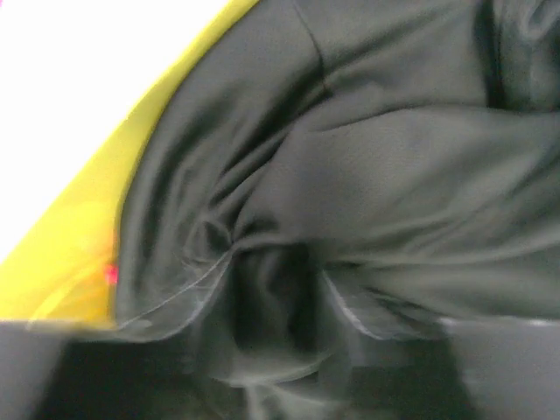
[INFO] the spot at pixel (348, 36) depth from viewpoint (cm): 11.2
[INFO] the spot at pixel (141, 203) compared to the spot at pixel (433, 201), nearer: spot at pixel (433, 201)
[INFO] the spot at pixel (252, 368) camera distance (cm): 12.5
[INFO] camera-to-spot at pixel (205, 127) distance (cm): 12.6
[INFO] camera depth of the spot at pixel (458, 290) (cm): 11.7
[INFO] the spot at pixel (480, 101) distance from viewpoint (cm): 11.1
